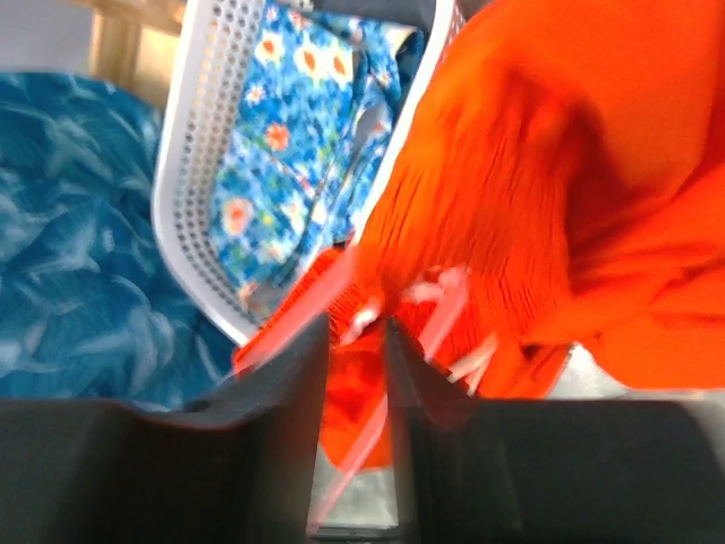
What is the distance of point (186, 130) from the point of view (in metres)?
0.421

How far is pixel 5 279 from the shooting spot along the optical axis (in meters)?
0.353

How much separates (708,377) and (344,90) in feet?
0.971

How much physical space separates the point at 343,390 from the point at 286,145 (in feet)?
0.733

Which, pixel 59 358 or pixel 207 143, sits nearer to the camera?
pixel 59 358

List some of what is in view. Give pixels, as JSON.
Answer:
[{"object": "shorts", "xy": [544, 170]}]

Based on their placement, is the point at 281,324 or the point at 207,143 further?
the point at 207,143

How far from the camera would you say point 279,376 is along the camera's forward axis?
92 millimetres

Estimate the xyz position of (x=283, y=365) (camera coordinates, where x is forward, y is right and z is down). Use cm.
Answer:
(9.8, -1.9, 2.1)

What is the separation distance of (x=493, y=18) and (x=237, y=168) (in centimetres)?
31.2

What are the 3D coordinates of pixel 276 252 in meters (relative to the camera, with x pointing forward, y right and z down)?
(0.411, -0.087, -0.016)

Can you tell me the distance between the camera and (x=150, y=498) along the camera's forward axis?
42 millimetres

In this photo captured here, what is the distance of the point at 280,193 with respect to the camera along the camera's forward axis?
1.341 ft

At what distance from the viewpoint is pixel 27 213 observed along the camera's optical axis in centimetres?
43.7

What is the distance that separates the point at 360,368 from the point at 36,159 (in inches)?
17.85

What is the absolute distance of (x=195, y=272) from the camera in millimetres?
449

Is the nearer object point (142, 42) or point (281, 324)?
point (281, 324)

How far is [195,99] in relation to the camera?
0.411 metres
